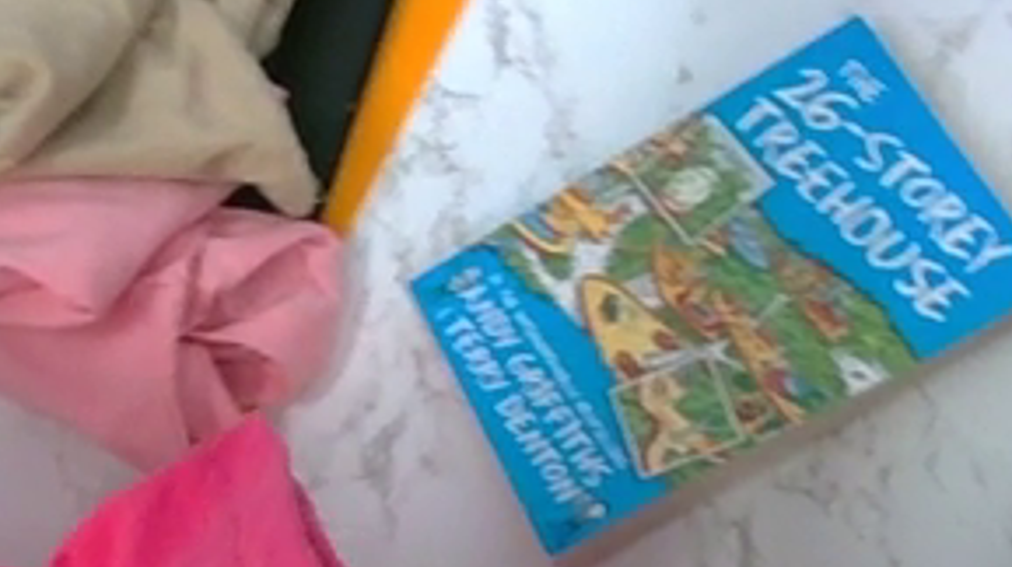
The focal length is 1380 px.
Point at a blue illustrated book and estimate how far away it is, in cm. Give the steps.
Location: (789, 246)
Edge pixels: (485, 425), (958, 151)
Apparent size = sqrt((958 - 485)^2 + (425 - 151)^2) = 547 px
Actual size: about 19.4 cm
Distance = focal length * actual size / apparent size = 1380 * 19.4 / 547 = 48.9 cm
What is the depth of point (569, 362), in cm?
51.2
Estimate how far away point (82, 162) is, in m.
0.53
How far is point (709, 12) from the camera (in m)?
0.55
